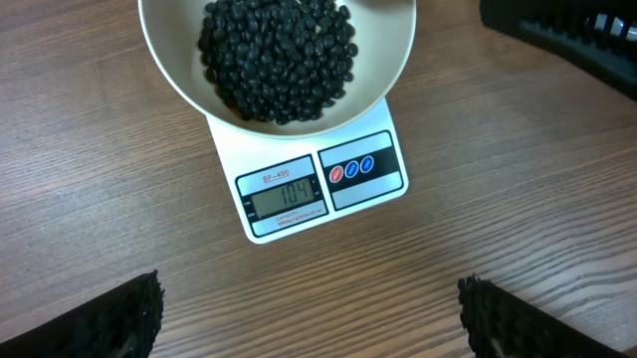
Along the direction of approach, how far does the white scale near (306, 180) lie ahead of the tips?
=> 18.0 cm
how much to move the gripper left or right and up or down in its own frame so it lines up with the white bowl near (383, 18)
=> right: 4.7 cm; up: 7.5 cm
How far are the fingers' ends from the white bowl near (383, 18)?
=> 21.1 cm
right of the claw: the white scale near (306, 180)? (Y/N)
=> N
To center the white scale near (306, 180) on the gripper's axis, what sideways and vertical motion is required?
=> left: 1.2 cm; down: 5.1 cm
